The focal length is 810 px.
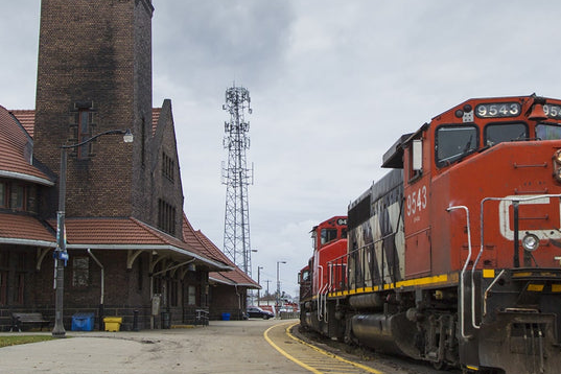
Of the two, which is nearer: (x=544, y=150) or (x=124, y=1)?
(x=544, y=150)

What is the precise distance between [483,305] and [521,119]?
319 centimetres

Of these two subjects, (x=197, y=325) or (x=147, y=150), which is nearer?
(x=147, y=150)

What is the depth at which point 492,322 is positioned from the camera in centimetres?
1013

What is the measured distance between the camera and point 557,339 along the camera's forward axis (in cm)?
1019

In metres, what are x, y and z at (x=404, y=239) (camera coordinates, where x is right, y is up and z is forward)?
(2.16, -0.91, 14.02)

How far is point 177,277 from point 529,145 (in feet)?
103

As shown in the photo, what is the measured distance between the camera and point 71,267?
1233 inches

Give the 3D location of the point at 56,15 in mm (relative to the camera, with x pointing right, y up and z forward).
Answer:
(-9062, 6978, 32540)

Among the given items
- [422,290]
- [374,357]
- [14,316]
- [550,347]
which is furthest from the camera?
[14,316]

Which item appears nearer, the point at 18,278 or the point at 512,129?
the point at 512,129

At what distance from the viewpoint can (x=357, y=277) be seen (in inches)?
740

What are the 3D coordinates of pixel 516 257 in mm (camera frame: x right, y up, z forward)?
(3006, -893, 10266)

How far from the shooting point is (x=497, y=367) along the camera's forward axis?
10174mm

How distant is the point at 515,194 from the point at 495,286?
1365 mm

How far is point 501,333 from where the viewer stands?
10.2m

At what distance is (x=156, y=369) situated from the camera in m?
13.9

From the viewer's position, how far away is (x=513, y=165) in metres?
10.8

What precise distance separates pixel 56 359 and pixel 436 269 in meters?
7.72

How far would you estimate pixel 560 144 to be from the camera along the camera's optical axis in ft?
35.0

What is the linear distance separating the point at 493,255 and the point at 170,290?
30.0 metres

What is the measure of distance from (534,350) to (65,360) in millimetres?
8925

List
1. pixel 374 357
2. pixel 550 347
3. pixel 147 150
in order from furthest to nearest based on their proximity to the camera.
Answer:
1. pixel 147 150
2. pixel 374 357
3. pixel 550 347
